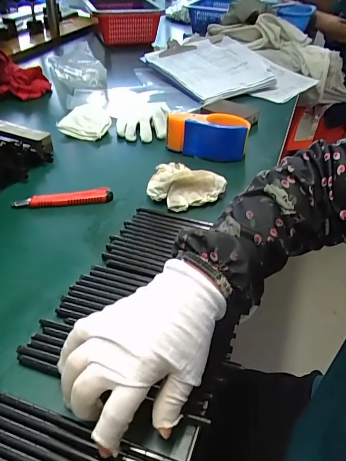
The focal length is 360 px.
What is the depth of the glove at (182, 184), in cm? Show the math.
Edge pixels: (150, 178), (218, 197)
Physical span parallel to the image plane ≈ 10.2 cm
Apparent span = √((218 − 150)² + (197 − 178)²) = 71 px
Depth = focal length × physical span / apparent span = 360 × 10.2 / 71 = 51.7 cm
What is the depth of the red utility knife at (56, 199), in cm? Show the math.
Edge pixels: (12, 203), (113, 194)
Physical span parallel to the image plane ≈ 13.9 cm
Apparent span = √((113 − 12)² + (203 − 194)²) = 101 px
Depth = focal length × physical span / apparent span = 360 × 13.9 / 101 = 49.5 cm
